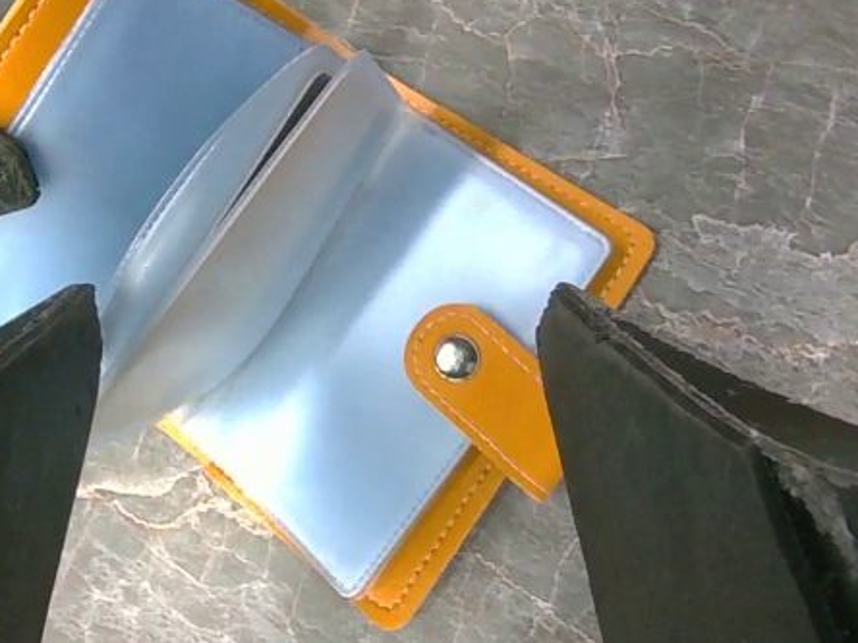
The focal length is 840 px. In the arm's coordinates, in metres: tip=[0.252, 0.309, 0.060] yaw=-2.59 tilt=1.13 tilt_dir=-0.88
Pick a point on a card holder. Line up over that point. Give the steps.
Card holder: at (306, 232)
Going straight down, the gripper lands at: (357, 314)
Offset right in the image ≈ -0.005 m
Offset up in the image ≈ 0.013 m
Image right, in the arm's axes = (cos(yaw), sin(yaw)) = (cos(-2.59), sin(-2.59)) = (-0.852, -0.524)
Image up, in the arm's axes = (-sin(yaw), cos(yaw)) = (0.524, -0.852)
Move = offset right × image right + offset up × image up = -0.005 × (-0.852, -0.524) + 0.013 × (0.524, -0.852) = (0.011, -0.008) m
Target = tip + move = (0.252, 0.309) + (0.011, -0.008) = (0.263, 0.301) m
Length of the move = √(0.011² + (-0.008)²) = 0.014 m
Lined up before moving (within 0.02 m)? 0.014 < 0.02, so yes
